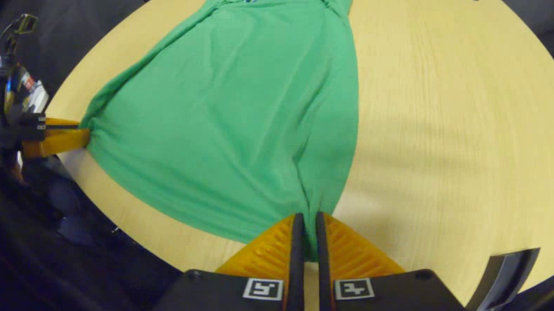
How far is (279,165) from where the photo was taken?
173mm

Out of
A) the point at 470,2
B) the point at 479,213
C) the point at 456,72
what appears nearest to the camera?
the point at 479,213

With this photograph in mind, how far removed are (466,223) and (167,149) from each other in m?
0.272

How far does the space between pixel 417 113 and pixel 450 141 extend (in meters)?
0.042

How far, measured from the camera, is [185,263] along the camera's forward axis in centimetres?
15.8

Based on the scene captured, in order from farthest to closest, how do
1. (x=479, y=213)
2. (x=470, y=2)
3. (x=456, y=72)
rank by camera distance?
(x=470, y=2) > (x=456, y=72) > (x=479, y=213)

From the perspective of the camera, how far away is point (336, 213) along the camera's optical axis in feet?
0.497

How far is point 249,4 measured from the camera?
291 mm

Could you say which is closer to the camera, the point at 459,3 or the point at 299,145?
the point at 299,145

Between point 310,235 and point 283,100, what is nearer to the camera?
point 310,235

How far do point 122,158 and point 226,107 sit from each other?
14.2 cm

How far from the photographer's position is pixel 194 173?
0.186m

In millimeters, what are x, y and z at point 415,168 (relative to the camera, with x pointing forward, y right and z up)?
(149, 104, -15)

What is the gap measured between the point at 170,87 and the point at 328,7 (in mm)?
252

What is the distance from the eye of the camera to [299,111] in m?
0.188

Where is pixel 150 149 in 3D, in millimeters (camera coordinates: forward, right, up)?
(208, -133, 1)

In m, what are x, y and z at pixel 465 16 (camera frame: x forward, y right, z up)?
(0.201, 0.314, 0.257)

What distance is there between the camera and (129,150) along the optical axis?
0.214 m

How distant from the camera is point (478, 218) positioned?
0.384ft

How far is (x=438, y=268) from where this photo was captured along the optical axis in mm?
113

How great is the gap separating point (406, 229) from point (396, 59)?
0.632ft

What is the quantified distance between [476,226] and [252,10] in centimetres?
42.4
